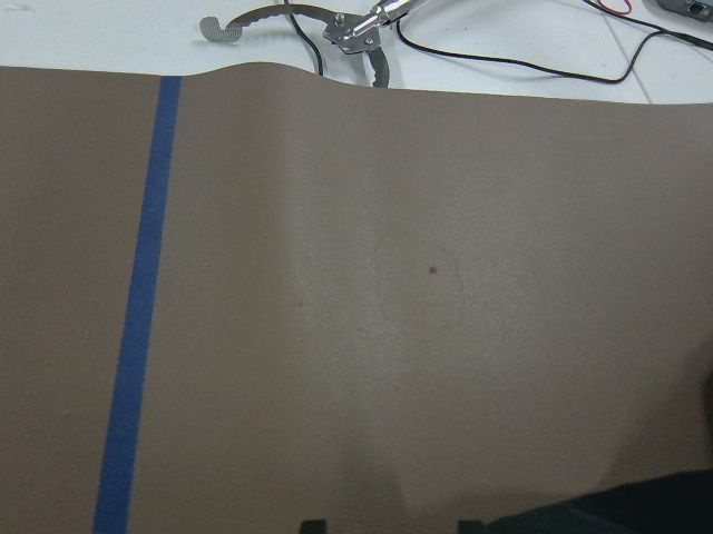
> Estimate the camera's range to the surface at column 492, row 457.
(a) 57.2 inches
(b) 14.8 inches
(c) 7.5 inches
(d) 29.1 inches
c
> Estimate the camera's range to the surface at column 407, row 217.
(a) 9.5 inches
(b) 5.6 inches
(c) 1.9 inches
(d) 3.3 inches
a
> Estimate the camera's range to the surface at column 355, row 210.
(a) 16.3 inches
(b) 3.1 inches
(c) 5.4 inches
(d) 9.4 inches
d
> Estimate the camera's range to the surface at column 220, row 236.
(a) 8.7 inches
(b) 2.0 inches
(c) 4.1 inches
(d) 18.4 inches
a
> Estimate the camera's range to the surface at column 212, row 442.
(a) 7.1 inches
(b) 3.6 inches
a
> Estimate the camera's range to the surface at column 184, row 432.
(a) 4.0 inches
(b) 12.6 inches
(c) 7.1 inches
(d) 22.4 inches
c
